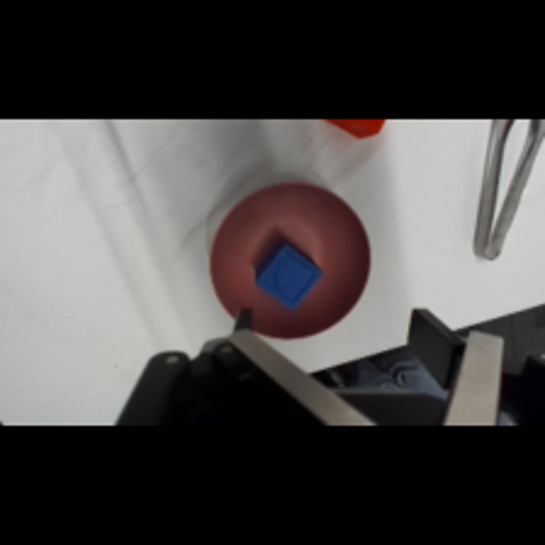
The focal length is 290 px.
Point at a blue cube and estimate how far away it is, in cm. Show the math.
Position in the image: (288, 273)
Edge pixels: (271, 296), (303, 253)
Size in the image = √((303 − 271)² + (296 − 253)²) = 54 px
Actual size ≈ 6.1 cm
Distance from the camera = focal length × actual size ÷ size in the image = 290 × 6.1 ÷ 54 = 32.8 cm
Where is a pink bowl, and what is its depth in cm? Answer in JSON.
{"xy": [234, 242], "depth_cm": 34.7}
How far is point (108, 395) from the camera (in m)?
0.416
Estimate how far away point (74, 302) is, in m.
0.374
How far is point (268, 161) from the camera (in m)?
0.340
